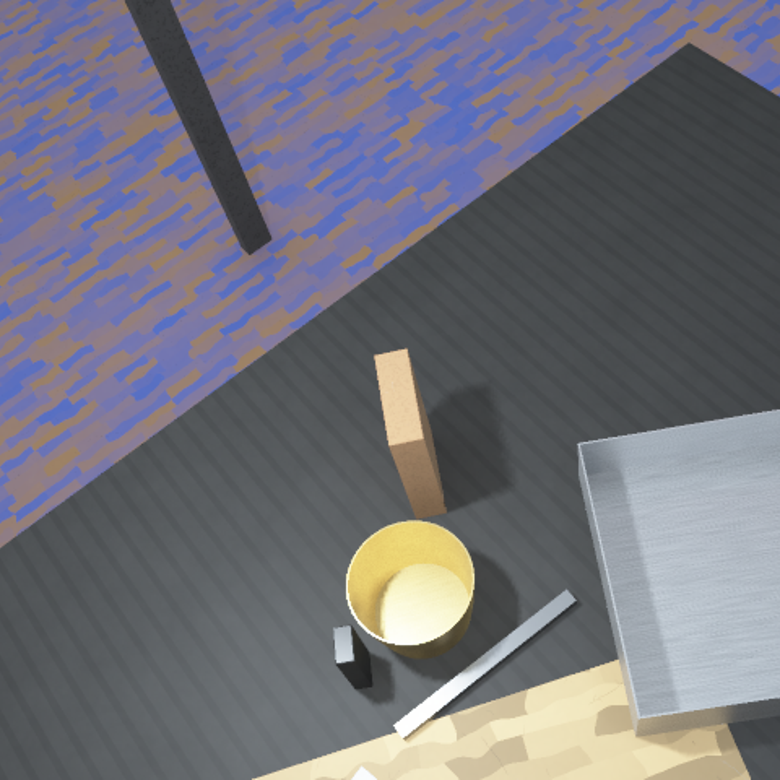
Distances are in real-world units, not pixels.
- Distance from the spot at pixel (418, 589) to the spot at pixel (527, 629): 11.8 cm
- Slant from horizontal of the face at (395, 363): 0 degrees
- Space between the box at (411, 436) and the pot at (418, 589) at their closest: 3.9 cm
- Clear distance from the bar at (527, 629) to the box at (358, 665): 4.5 cm
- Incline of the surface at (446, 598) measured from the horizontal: 0 degrees
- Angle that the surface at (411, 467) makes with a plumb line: 0 degrees
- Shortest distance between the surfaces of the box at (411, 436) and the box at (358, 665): 14.6 cm
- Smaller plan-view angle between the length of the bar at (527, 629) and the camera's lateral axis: 35 degrees
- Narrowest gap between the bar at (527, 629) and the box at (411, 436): 14.5 cm
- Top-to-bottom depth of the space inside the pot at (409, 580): 8.0 cm
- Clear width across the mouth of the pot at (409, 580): 11.7 cm
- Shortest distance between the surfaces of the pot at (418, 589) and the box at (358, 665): 0.6 cm
